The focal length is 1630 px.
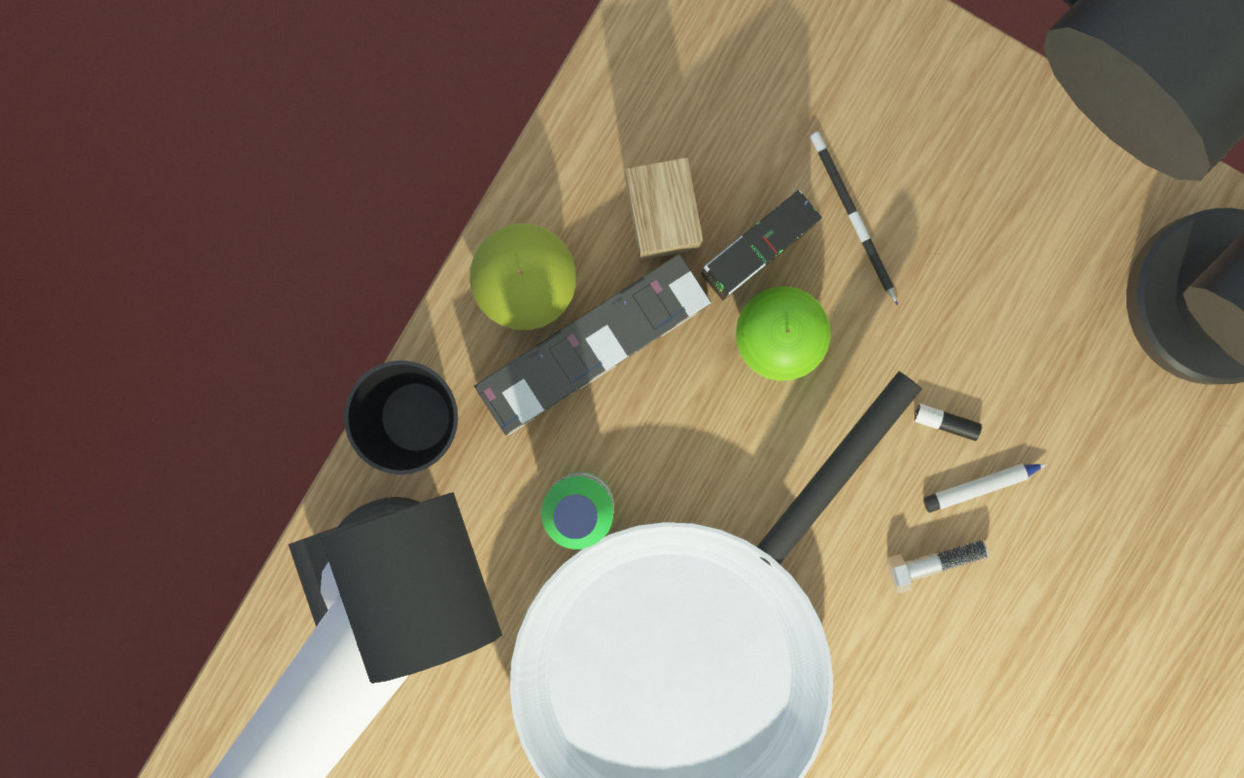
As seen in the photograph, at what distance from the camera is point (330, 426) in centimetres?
186.9

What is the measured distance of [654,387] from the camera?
1.258 meters

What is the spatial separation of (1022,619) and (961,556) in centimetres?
7.3

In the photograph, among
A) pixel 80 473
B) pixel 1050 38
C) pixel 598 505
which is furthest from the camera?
pixel 80 473

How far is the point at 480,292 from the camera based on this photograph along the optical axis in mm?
1200

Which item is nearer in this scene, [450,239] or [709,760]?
[709,760]

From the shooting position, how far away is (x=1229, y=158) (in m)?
1.873

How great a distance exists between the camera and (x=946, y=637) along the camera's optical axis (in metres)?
1.256

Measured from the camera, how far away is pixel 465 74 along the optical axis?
187.4cm

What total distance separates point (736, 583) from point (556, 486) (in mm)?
187

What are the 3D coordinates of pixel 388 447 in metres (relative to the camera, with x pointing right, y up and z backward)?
(-0.176, -0.044, -1.230)

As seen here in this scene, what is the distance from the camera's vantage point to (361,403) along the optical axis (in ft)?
3.922

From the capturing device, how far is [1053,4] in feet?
6.152

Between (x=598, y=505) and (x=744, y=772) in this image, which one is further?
(x=744, y=772)

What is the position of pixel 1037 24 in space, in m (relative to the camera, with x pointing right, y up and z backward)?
(0.478, 0.419, -1.875)

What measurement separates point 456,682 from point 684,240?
1.250ft

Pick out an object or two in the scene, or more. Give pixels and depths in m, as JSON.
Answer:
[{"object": "box", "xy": [593, 344], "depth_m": 1.222}, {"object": "marker", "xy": [980, 486], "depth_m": 1.244}]

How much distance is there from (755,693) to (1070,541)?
0.270 meters
